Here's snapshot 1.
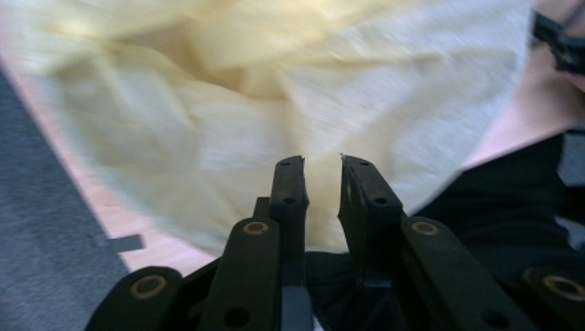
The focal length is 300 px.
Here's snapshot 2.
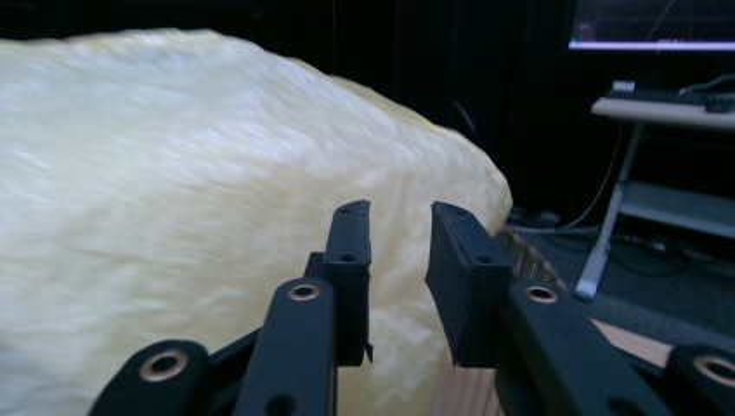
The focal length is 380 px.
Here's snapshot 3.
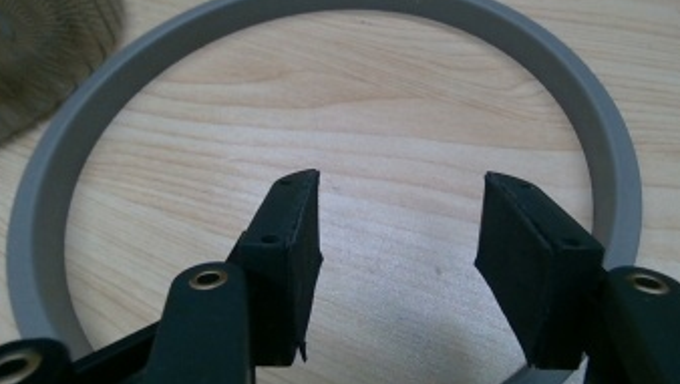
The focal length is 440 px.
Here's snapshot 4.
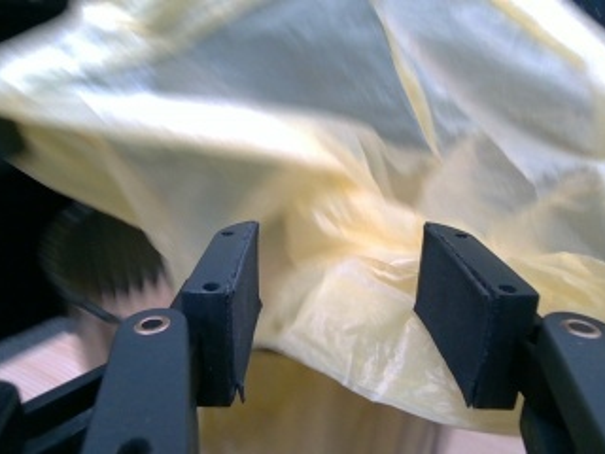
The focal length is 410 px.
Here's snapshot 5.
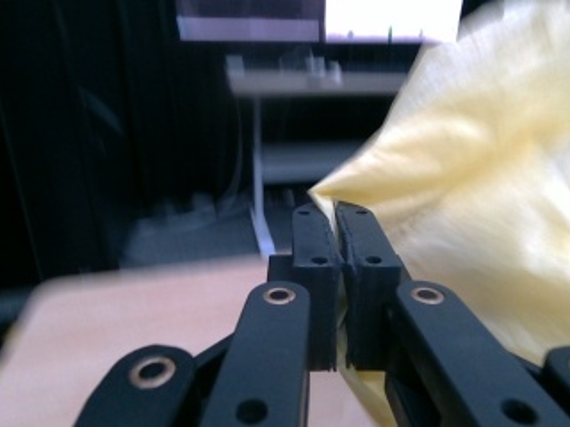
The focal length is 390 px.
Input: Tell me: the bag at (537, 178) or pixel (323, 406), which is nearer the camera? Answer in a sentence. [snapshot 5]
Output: That's the bag at (537, 178).
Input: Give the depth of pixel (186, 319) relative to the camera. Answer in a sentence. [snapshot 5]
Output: The camera is 41.2 centimeters from pixel (186, 319).
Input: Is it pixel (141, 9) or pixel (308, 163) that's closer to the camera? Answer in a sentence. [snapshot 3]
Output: That would be pixel (308, 163).
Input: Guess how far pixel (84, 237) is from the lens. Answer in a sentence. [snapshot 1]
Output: The camera is 102.8 centimeters from pixel (84, 237).
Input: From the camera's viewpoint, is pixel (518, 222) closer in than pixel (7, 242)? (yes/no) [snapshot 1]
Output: yes
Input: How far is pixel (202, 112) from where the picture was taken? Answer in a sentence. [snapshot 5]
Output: The camera is 191.9 centimeters from pixel (202, 112).
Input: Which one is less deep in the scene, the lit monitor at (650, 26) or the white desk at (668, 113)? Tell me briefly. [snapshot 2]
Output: The white desk.
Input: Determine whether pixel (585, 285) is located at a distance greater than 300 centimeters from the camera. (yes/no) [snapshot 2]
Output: no
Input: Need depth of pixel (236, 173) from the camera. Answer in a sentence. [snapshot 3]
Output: That's 16.7 centimeters.
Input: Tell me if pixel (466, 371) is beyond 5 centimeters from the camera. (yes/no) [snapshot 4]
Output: yes
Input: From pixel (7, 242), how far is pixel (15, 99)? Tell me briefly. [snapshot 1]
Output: Around 48.8 centimeters.
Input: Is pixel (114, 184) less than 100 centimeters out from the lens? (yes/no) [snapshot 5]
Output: no
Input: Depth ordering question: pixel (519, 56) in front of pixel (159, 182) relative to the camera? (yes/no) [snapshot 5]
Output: yes
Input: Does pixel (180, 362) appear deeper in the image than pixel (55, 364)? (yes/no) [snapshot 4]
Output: no
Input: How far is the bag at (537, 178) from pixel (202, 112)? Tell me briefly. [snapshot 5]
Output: Straight line: 191.5 centimeters.
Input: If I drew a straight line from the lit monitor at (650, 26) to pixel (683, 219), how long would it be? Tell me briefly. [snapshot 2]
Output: Straight line: 76.1 centimeters.
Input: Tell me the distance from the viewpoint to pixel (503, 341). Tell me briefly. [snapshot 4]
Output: Roughly 7.1 centimeters.
